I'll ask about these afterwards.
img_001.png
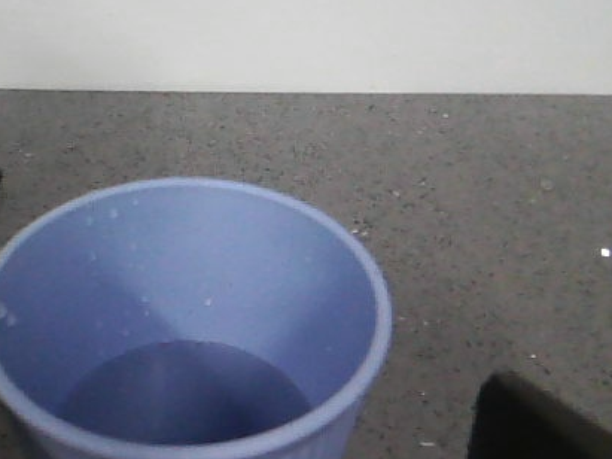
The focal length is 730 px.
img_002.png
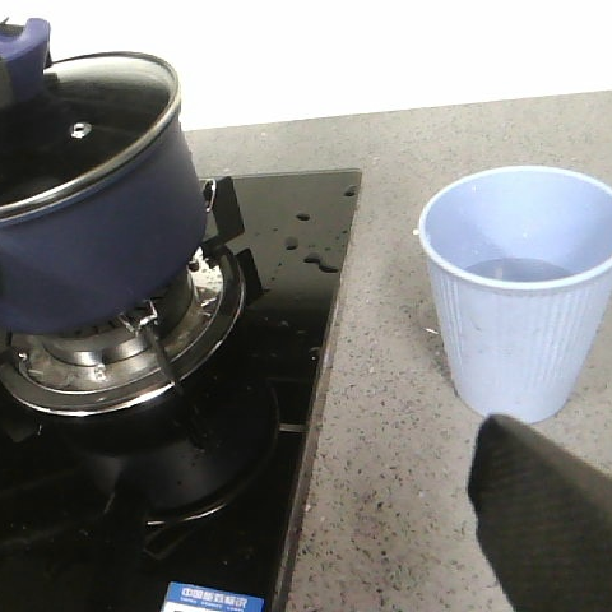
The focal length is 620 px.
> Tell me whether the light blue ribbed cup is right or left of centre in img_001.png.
left
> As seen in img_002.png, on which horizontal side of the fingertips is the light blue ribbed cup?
right
